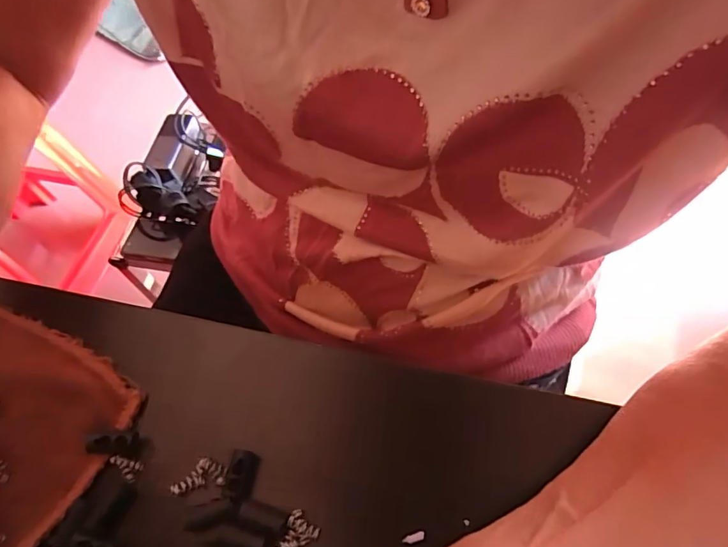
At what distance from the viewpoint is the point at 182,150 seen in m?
0.894

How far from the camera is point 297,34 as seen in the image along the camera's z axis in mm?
230

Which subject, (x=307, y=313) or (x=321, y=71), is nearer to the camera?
(x=321, y=71)

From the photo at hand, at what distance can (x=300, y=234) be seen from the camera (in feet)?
1.147

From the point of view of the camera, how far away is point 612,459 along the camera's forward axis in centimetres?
16.0

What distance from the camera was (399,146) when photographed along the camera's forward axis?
239mm

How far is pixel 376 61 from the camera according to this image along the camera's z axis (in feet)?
0.781

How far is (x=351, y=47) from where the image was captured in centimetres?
23.4

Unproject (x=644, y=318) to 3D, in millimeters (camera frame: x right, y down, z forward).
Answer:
(589, 94, 1023)

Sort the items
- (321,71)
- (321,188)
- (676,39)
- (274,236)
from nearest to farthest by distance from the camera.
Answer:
(676,39) → (321,71) → (321,188) → (274,236)

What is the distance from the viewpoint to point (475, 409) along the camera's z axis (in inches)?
12.82

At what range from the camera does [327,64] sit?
236 mm

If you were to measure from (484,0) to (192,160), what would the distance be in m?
0.793

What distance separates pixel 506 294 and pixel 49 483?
0.271 meters

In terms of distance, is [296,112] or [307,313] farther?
[307,313]

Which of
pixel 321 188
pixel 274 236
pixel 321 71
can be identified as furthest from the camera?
pixel 274 236

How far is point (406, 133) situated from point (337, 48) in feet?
0.166

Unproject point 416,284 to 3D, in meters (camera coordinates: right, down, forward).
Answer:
(0.035, 0.007, 0.329)

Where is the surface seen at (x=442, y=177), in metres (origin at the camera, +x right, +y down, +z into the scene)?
(0.041, -0.051, 0.260)

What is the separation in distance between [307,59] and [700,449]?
219 millimetres

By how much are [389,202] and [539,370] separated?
176mm

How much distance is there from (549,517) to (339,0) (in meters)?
0.220

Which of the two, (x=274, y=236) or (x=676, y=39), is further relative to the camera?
(x=274, y=236)
